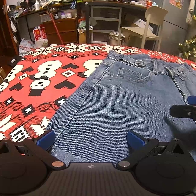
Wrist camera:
What is the distance between the camera and the red broom handle at x=55, y=25? Report lengths in inches. No need to be exact. Spell it out.
Answer:
forty-eight inches
How much distance separates the camera from the pale chair at x=150, y=28? Report lengths in inches. No need to be exact. Spell it out.
Answer:
forty-eight inches
Camera-wise, the spot at x=101, y=153 or the spot at x=99, y=24, which is closer?
Answer:
the spot at x=101, y=153
The floor at x=3, y=60 vs the spot at x=56, y=96: is the first one nearer the camera? (Y/N)
Answer:
N
Please tell me the depth of the spot at x=156, y=55 as seen from the camera. Report lengths in inches. No need to be exact. Spell it out.
Answer:
fifteen inches
Depth estimate for the spot at x=50, y=108, please. Report lengths in inches. No need to be exact. Spell it out.
Answer:
seven inches
Quick check: how far is the red broom handle at x=55, y=25 from the spot at x=50, y=108? Report lengths in inches. No need to be exact. Spell it out.
Answer:
fifty-nine inches
Estimate how far the spot at x=56, y=96 lies from the spot at x=5, y=142 in the physical scene. Report lengths in inches. No need to be exact. Spell it out.
Answer:
six inches
